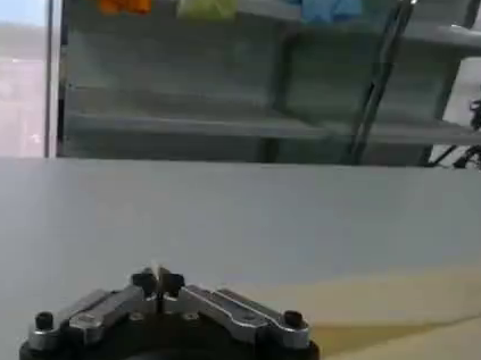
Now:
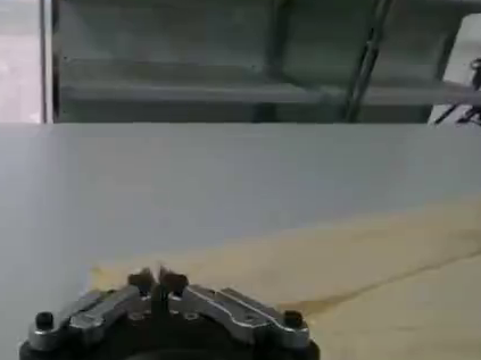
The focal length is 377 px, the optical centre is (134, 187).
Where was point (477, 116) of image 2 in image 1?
[476, 156]
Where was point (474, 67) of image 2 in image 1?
[473, 108]
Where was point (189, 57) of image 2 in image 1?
[194, 88]
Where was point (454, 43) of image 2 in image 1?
[453, 85]
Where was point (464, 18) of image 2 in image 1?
[463, 61]
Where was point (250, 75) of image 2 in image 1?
[255, 109]
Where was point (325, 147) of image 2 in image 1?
[342, 191]
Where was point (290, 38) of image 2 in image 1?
[294, 73]
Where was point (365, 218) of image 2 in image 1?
[398, 278]
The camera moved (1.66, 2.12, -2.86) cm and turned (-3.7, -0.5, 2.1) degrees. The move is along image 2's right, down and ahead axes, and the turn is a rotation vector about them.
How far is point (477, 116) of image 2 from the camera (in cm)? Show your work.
Match in image 1: (476, 156)
Lens distortion: small
Without the rotation = (476, 156) rotated by (3.7, 0.5, -2.1) degrees = (483, 118)
Shift in x = 483 - 477 = 6 px, too small to triangulate
Depth by eye ≈ 190.8 cm
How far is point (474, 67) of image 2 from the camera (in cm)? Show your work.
Match in image 1: (473, 108)
Lens distortion: small
Without the rotation = (473, 108) rotated by (3.7, 0.5, -2.1) degrees = (481, 69)
Shift in x = 481 - 474 = 7 px, too small to triangulate
Depth by eye ≈ 189.5 cm
